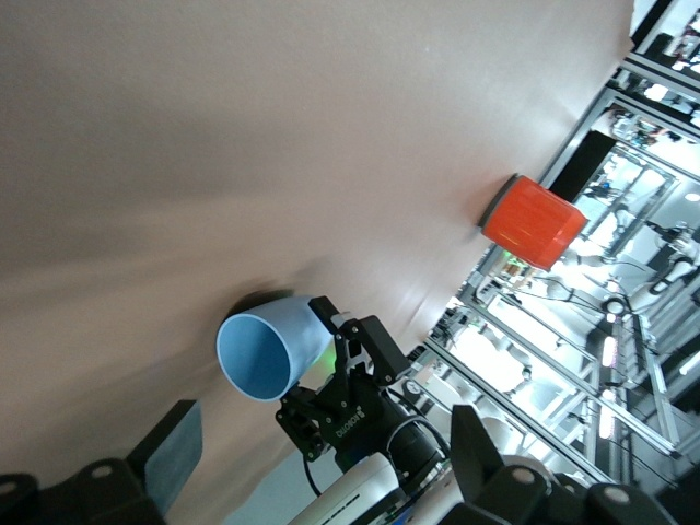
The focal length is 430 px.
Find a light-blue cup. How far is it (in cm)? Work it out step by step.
Location: (252, 352)
Endpoints: (225, 373), (321, 323)
Apparent span = sqrt((321 - 225)^2 + (373 - 323)^2) = 108 px
Actual span ≈ 9.9 cm
Depth = focal length * actual span / apparent span = 430 * 9.9 / 108 = 39.4 cm
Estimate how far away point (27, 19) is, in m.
0.141
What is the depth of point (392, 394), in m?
0.452
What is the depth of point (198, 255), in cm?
28.5
